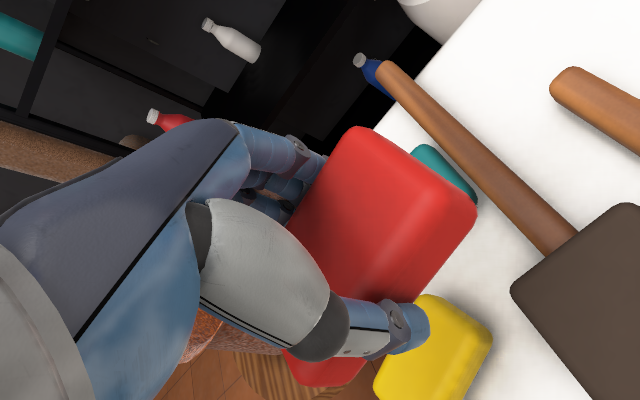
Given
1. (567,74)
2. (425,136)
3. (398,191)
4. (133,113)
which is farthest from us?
(133,113)

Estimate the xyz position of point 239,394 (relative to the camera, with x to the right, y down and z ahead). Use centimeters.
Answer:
(-38.2, 92.2, 180.3)

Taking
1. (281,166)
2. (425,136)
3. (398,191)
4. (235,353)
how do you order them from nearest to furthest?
(398,191) < (281,166) < (425,136) < (235,353)

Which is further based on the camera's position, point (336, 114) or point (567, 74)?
point (336, 114)

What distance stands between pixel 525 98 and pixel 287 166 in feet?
0.681

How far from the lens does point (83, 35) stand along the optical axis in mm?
1044

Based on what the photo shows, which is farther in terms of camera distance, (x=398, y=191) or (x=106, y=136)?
(x=106, y=136)

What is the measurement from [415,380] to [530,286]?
0.092m

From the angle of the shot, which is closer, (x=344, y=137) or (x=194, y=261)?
(x=194, y=261)

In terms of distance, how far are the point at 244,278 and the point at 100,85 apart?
129.6cm

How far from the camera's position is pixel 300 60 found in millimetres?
890

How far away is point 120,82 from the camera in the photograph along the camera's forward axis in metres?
1.157

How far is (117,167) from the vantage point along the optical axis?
8.2 cm

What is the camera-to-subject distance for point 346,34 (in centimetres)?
116.6

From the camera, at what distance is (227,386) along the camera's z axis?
74.47 inches

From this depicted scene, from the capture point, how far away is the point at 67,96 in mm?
1134

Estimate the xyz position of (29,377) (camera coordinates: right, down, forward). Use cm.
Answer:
(-3.2, 2.0, 4.2)

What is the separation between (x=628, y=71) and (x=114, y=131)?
53.06 inches

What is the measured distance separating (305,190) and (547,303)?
0.139m

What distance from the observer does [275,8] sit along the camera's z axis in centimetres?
104.7

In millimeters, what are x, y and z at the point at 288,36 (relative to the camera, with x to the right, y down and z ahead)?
(-80, -417, 970)

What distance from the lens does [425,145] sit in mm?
297

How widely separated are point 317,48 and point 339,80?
1.376 ft
